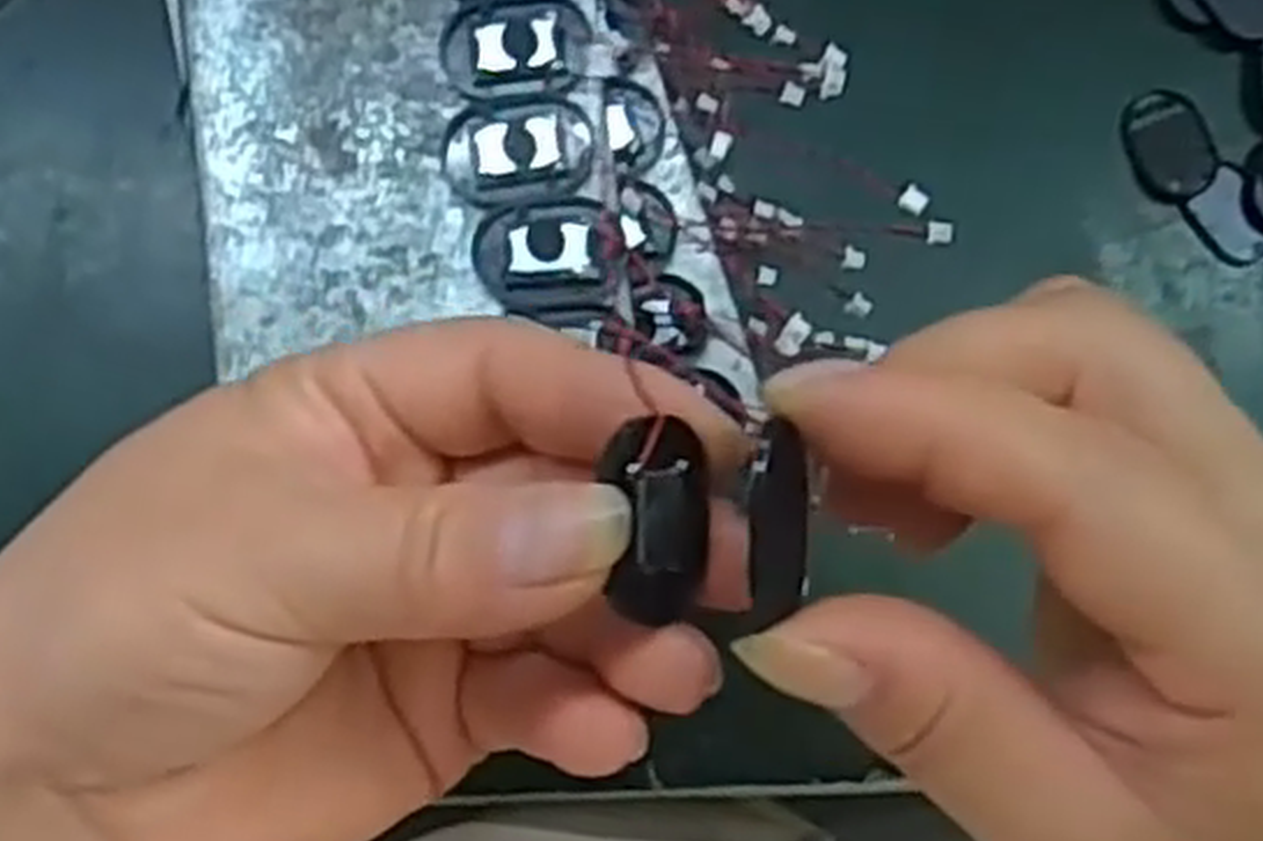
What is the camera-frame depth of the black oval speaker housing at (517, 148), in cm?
26.6
